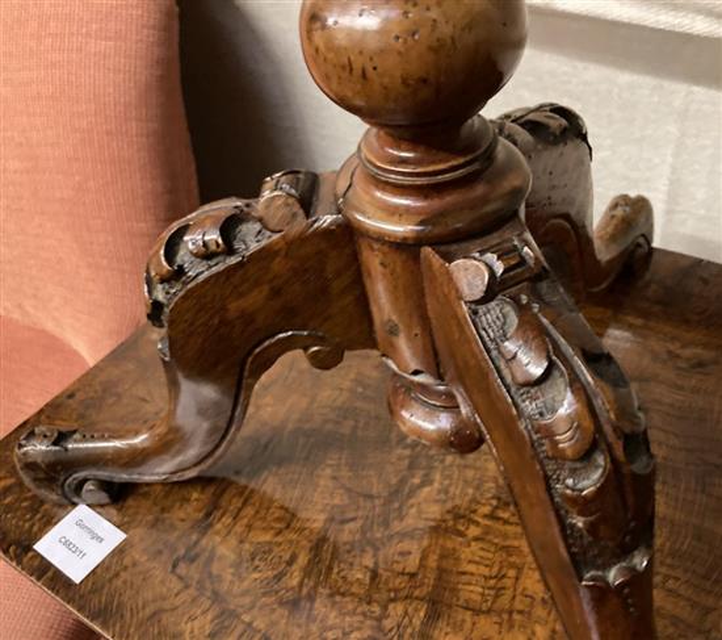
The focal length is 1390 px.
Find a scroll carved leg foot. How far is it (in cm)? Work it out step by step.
Location: (215, 338)
Edge pixels: (61, 498), (334, 206)
Apparent size = sqrt((334 - 61)^2 + (498 - 206)^2) = 400 px
Real size ≈ 25.8 cm
Depth = focal length * real size / apparent size = 1390 * 25.8 / 400 = 89.7 cm
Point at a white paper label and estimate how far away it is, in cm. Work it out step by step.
Location: (79, 542)
Edge pixels: (45, 557), (117, 527)
Apparent size = sqrt((117 - 45)^2 + (557 - 527)^2) = 78 px
Real size ≈ 5.4 cm
Depth = focal length * real size / apparent size = 1390 * 5.4 / 78 = 96.2 cm
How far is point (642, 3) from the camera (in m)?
1.01
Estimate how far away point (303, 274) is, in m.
0.87
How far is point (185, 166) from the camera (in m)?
1.26
